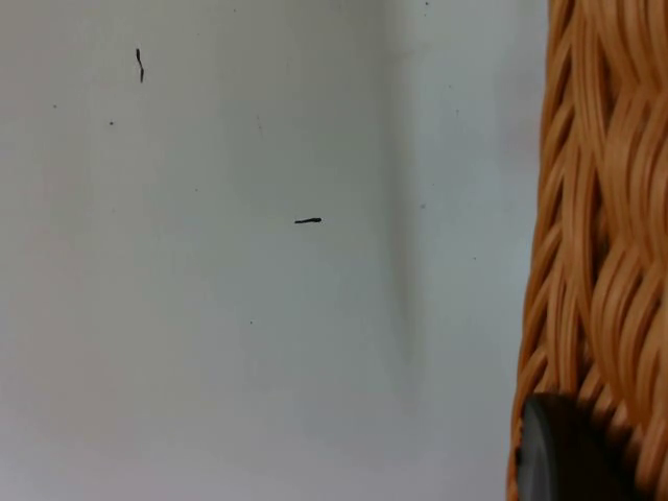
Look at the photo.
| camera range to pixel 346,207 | 32 cm. |
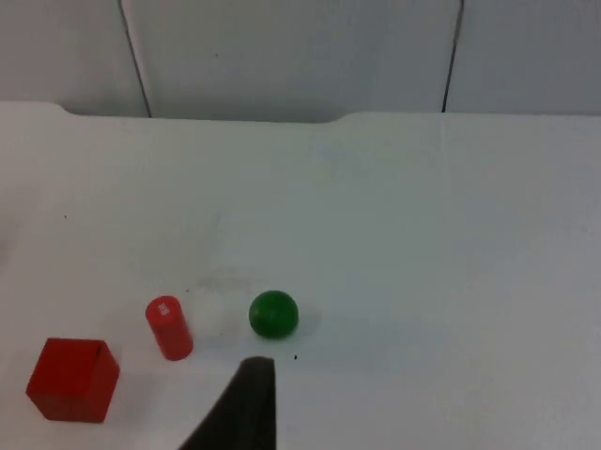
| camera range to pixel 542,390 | 47 cm. |
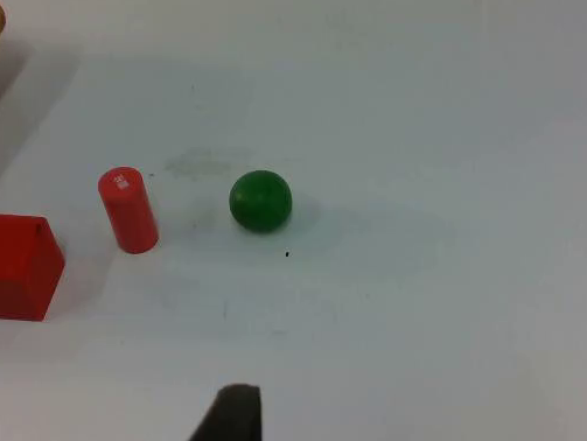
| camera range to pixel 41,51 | 66 cm. |
